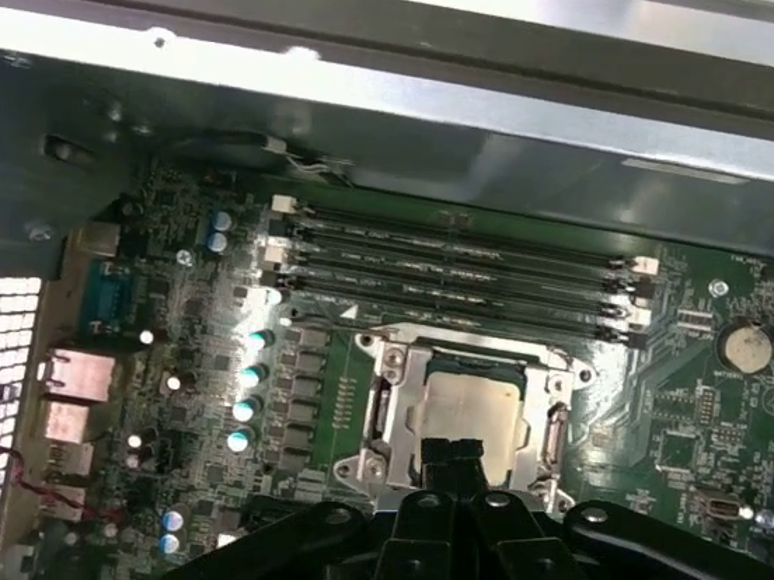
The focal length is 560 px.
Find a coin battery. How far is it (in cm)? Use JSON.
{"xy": [742, 346], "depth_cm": 23.3}
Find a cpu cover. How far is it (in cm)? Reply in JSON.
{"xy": [393, 397], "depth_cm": 22.8}
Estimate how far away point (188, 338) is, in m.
0.23
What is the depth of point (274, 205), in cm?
22.0
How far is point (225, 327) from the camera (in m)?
0.23
